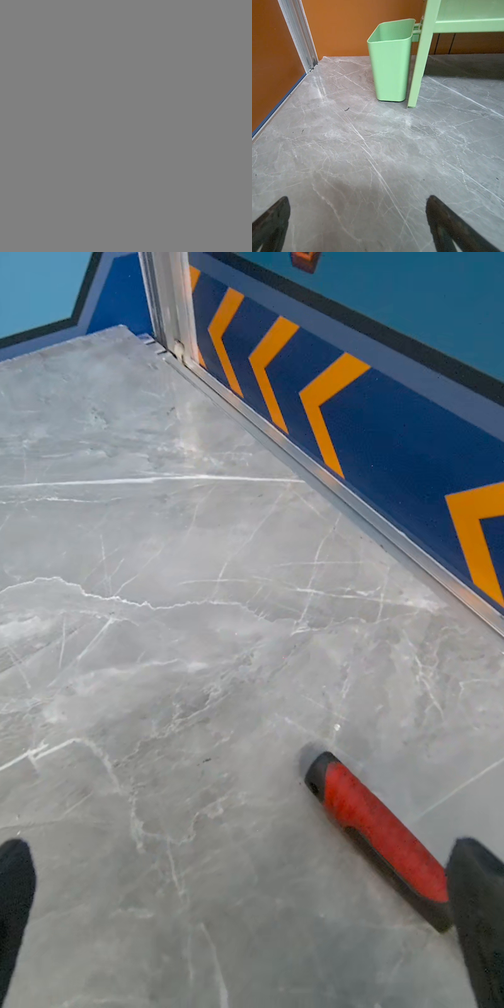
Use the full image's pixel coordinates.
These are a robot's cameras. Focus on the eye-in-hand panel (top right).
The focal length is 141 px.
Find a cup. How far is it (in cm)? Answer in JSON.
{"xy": [390, 61], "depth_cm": 20.3}
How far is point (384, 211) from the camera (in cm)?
15.2
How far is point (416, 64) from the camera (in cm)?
18.2
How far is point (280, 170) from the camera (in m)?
0.201
